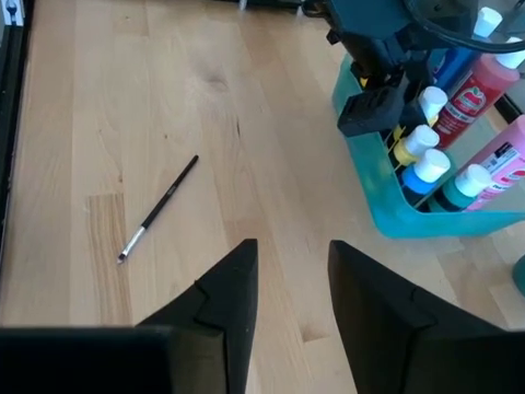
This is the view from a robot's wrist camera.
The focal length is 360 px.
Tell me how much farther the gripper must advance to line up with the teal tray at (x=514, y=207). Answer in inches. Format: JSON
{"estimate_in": 11.3}

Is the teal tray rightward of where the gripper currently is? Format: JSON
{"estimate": true}

